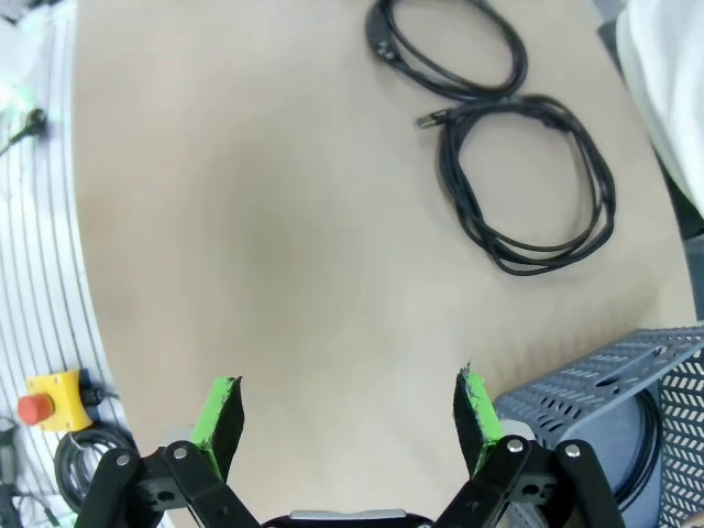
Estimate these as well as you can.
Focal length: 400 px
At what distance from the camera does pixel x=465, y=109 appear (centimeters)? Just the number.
31.3
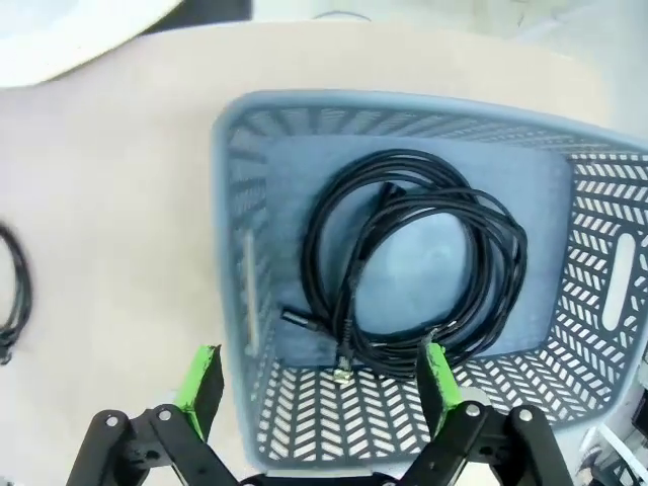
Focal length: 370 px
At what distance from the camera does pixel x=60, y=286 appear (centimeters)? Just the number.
29.1
